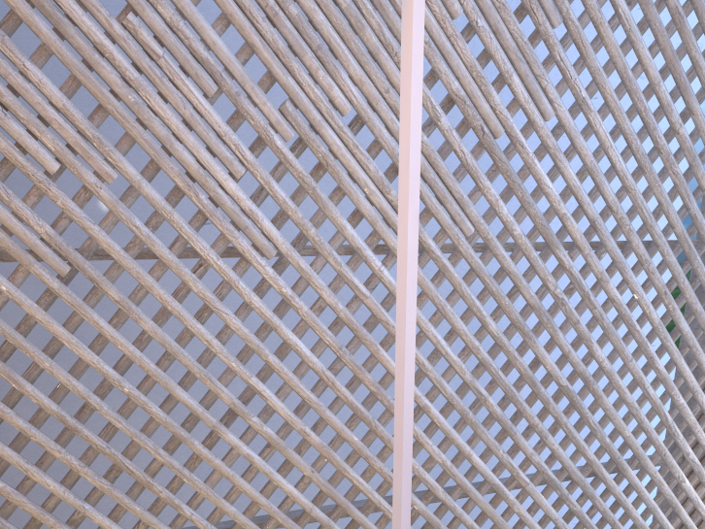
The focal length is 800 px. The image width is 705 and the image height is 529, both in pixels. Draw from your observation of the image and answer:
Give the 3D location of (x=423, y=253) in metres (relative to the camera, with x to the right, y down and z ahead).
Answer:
(0.21, -0.02, 2.53)

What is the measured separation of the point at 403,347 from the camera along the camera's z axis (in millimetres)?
579

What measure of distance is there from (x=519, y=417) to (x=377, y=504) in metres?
0.61

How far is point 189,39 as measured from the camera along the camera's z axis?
2159 millimetres

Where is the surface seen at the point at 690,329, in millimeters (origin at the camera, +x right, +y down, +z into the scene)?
(1193, 224, 2966)

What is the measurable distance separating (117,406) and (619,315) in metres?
1.96

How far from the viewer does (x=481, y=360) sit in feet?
8.44

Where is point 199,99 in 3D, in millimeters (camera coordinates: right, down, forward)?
(-362, -357, 2166)

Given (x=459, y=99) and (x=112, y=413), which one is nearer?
(x=112, y=413)

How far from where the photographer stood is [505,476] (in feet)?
13.0

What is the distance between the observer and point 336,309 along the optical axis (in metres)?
2.34

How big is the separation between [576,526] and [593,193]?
3.71 feet

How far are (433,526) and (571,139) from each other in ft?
3.99

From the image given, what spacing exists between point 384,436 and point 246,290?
601mm

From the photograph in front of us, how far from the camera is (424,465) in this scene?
8.43 ft

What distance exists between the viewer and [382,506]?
7.95 ft

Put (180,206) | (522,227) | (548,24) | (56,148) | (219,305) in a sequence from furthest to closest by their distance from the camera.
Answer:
(522,227)
(180,206)
(548,24)
(219,305)
(56,148)

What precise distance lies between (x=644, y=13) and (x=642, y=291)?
774mm

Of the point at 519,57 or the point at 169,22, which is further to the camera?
the point at 519,57

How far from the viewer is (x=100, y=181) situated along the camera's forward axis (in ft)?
6.96

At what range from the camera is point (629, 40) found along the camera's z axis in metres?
2.77

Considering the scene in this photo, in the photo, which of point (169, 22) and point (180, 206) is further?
point (180, 206)

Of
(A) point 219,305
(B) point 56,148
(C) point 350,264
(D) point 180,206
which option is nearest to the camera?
(B) point 56,148
